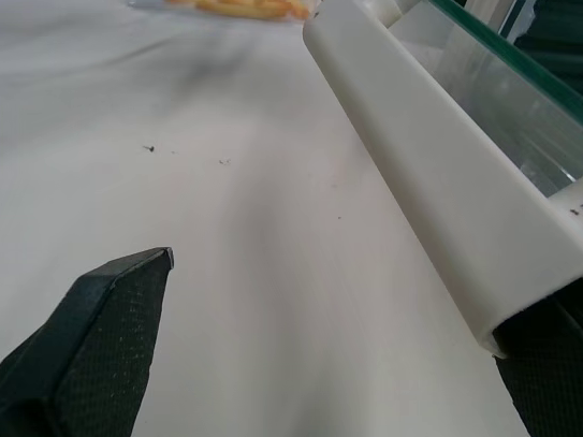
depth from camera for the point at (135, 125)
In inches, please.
Looks like 10.2 in.

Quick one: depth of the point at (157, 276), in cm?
It's 9.1 cm away.

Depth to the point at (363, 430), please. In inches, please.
Around 5.8 in.

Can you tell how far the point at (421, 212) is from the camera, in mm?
The point at (421, 212) sits about 84 mm away.

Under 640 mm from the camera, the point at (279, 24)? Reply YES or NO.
YES.

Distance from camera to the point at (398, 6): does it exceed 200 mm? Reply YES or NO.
NO.

